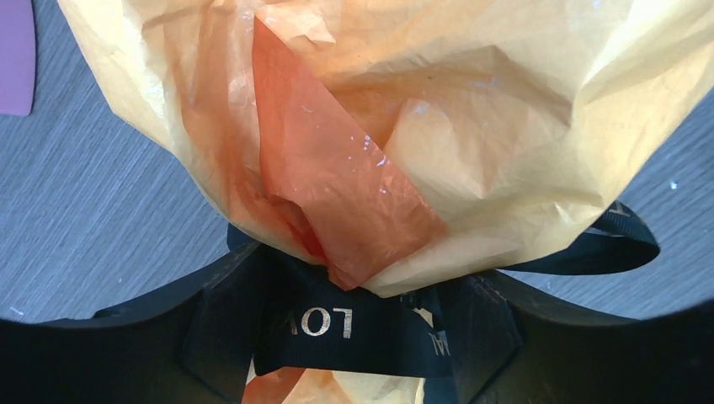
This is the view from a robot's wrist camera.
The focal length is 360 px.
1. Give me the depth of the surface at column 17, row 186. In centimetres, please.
23.1 centimetres
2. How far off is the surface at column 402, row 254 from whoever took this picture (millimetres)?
97 millimetres
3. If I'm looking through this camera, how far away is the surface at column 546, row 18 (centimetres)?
7.6 centimetres
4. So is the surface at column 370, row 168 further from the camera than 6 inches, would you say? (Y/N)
N
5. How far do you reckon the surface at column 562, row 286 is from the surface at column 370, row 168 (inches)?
5.6 inches
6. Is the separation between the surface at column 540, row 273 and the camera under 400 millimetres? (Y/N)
Y
